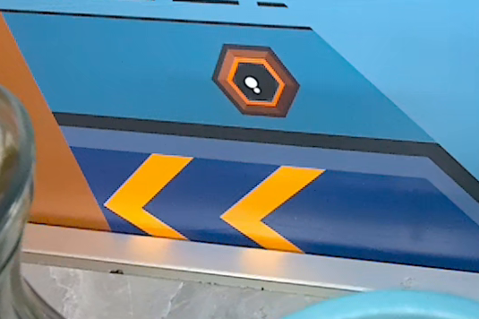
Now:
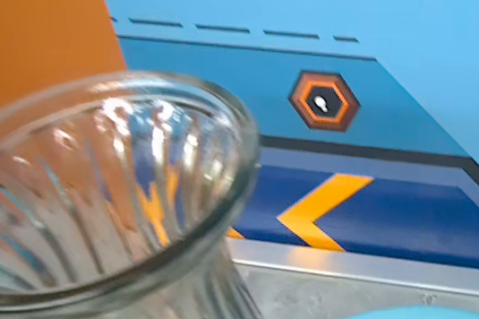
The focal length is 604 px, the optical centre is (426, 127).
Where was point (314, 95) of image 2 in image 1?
[243, 74]
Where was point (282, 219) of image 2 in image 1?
[226, 217]
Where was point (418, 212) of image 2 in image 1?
[381, 208]
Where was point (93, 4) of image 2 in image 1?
out of view
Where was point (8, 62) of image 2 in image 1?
out of view
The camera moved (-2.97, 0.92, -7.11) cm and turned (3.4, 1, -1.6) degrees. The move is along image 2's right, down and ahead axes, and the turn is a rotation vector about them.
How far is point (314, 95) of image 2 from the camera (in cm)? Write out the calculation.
Match in image 1: (243, 74)
Lens distortion: small
Without the rotation = (243, 74) rotated by (-3.4, -1, 1.6) degrees = (233, 105)
Disparity in x = 233 - 314 = -81 px
Pixels from centre = 233 - 426 = -193 px
Depth = (focal length * move right - pixels from centre * move ahead) / disparity = (604 * (-2.97) - (-193) * (-7.11)) / (-81) = (-1793.88 - 1372.23) / (-81) = -3166.11 / (-81) = 39.1 cm
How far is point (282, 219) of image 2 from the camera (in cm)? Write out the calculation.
Match in image 1: (226, 217)
Lens distortion: small, but non-square pixels can throw off triangulation
Depth ~ 46.2 cm
